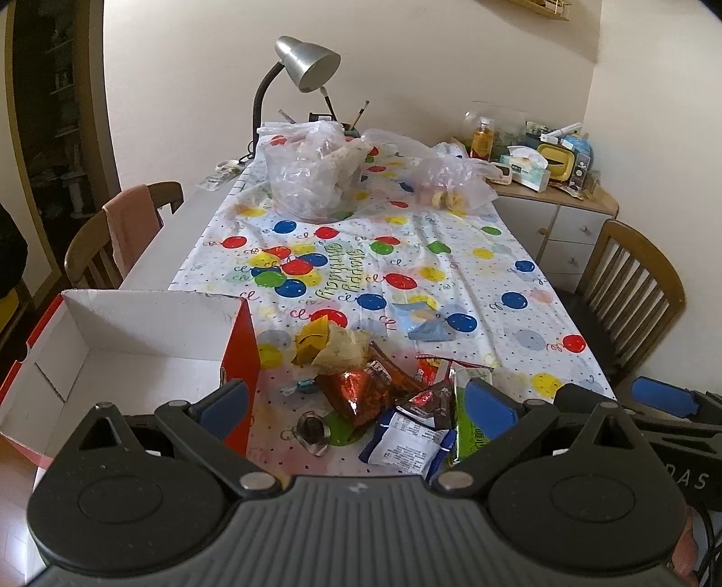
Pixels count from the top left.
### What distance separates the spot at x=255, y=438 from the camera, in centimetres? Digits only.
32.6

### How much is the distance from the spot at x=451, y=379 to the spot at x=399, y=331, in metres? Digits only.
0.125

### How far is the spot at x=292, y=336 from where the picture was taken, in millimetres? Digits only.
444

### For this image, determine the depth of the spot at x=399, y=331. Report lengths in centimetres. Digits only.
46.2

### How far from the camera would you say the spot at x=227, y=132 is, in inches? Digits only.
38.4

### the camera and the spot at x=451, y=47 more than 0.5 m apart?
Yes

